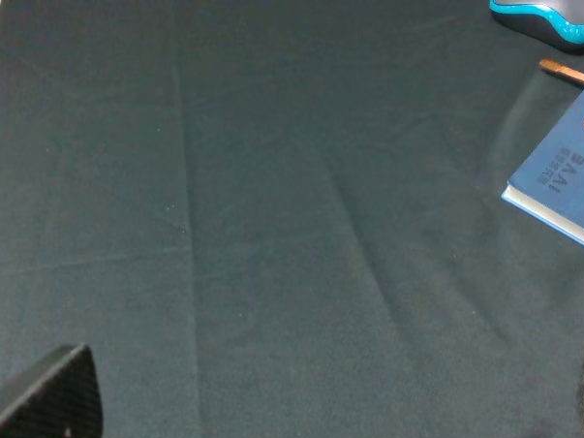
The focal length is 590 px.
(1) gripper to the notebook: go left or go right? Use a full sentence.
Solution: Compared with the jaws, the notebook is off to the right.
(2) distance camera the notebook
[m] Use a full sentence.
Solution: The camera is separated from the notebook by 0.427 meters.
